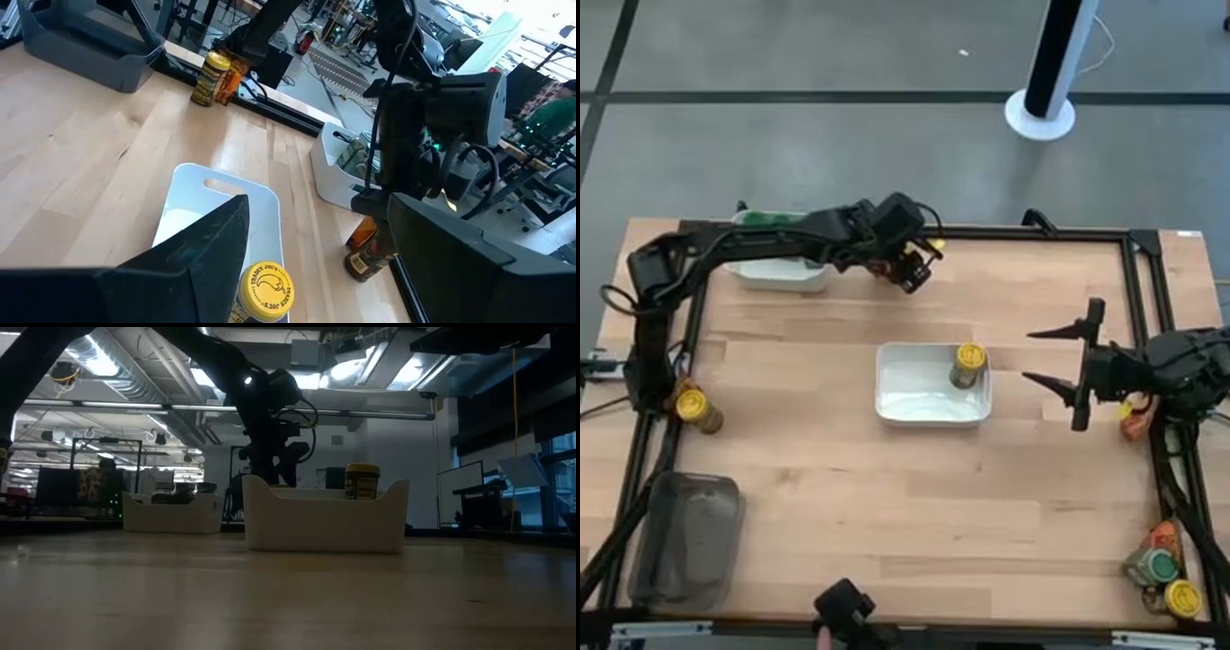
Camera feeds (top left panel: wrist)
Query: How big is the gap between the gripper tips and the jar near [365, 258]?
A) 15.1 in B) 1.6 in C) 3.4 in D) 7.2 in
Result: A
